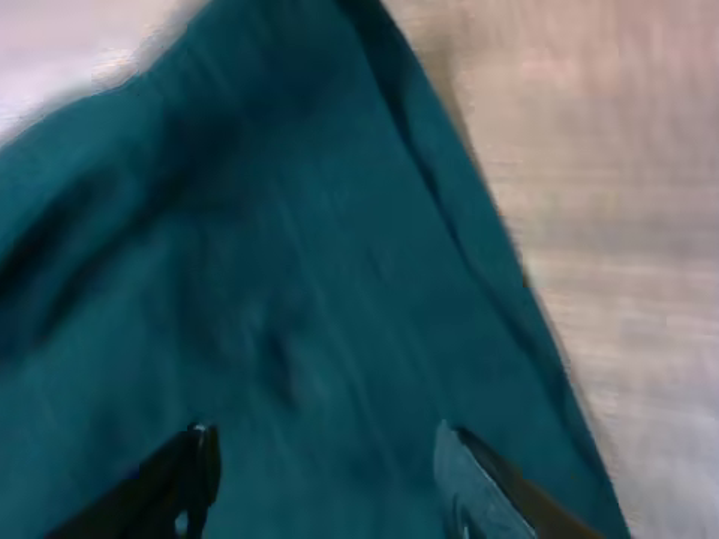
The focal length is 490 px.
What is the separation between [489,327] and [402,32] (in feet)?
0.376

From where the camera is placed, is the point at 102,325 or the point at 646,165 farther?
the point at 102,325

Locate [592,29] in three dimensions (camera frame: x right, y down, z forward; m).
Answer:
(0.075, -0.078, 0.161)

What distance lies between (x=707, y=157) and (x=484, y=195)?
0.061 metres

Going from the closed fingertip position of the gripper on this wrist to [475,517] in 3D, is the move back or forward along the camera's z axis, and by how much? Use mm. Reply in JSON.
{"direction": "back", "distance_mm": 21}

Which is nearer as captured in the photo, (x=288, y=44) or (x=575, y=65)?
(x=575, y=65)

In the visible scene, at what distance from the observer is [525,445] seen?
0.142m

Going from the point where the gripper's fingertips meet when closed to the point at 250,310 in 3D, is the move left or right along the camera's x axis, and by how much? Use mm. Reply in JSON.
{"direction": "left", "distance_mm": 34}

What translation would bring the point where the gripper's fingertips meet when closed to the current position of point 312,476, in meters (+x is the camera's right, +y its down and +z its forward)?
(-0.009, 0.034, 0.064)

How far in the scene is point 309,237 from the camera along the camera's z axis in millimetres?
179

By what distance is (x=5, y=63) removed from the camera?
0.270 metres

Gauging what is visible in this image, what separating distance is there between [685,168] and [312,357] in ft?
0.416

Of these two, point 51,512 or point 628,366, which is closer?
point 628,366

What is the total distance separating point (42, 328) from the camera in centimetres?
21.2

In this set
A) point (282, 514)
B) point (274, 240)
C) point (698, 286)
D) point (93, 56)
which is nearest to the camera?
point (698, 286)

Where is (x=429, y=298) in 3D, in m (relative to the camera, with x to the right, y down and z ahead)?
(0.022, 0.009, 0.160)

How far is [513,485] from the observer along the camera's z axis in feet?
0.224

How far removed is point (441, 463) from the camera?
3.66 inches

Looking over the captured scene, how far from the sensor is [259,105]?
193mm

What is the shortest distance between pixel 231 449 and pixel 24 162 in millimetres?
187

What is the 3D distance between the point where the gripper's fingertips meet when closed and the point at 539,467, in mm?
76

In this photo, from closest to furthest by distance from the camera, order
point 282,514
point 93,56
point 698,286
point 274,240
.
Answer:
point 698,286 → point 282,514 → point 274,240 → point 93,56

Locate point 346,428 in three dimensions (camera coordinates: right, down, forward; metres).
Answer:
(-0.004, 0.052, 0.159)

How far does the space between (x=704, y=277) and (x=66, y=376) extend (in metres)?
0.234

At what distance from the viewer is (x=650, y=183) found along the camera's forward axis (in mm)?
146

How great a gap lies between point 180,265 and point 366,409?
0.096 m

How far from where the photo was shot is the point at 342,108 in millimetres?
185
